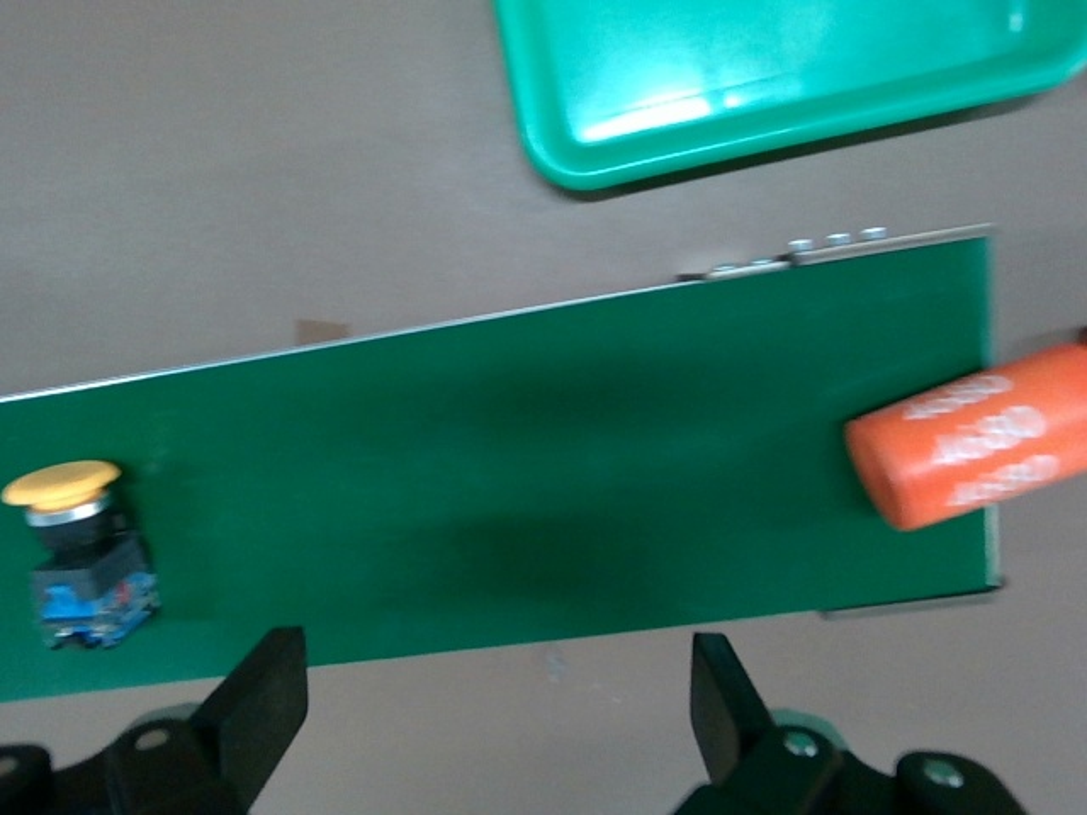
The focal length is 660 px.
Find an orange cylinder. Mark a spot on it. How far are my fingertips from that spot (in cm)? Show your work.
Where the fingertips would meet: at (504, 649), depth ≈ 16.4 cm
Orange cylinder: at (977, 433), depth ≈ 24.6 cm
Forward = object depth - fingertip depth = 24.6 - 16.4 = 8.2 cm
Right of the fingertips ≈ 17.3 cm
Down from the fingertips ≈ -5.1 cm
Distance = sqrt(forward^2 + right^2 + down^2) = sqrt(8.2^2 + 17.3^2 + (-5.1)^2) = 19.8 cm
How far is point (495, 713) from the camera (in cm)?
39.5
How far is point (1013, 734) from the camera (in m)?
0.374
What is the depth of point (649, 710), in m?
0.388
